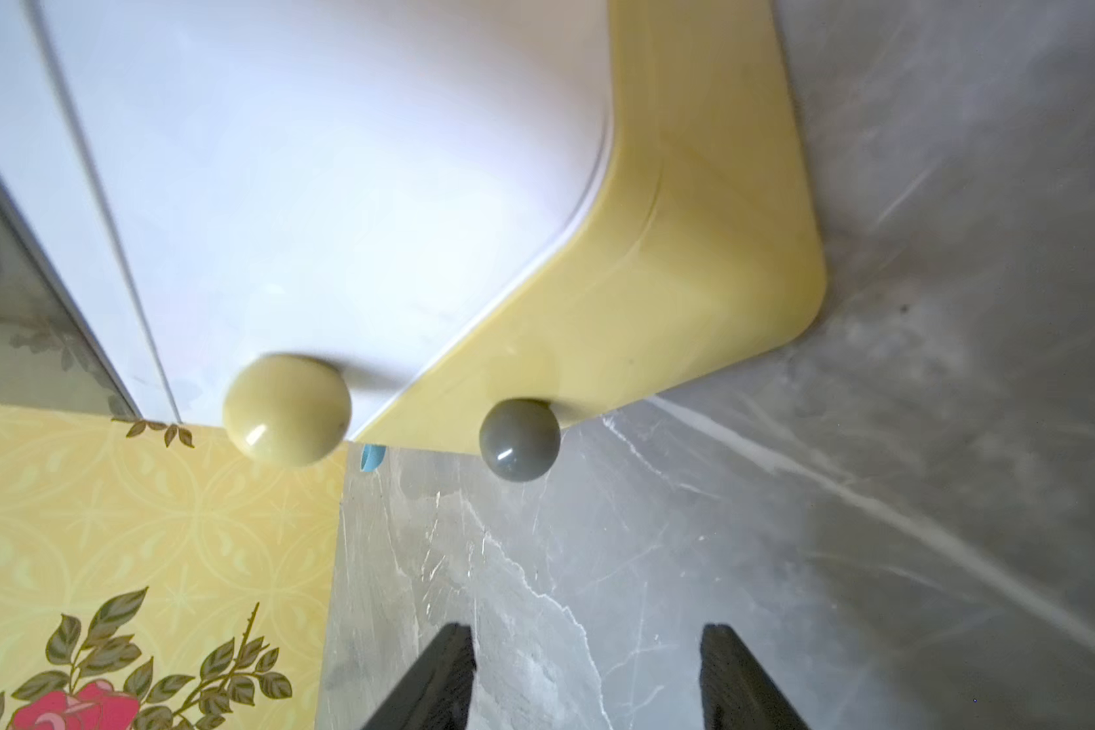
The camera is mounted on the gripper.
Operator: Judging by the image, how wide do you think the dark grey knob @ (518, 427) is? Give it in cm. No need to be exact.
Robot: Around 3 centimetres.
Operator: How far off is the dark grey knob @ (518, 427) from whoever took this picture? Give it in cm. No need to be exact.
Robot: Around 15 centimetres.
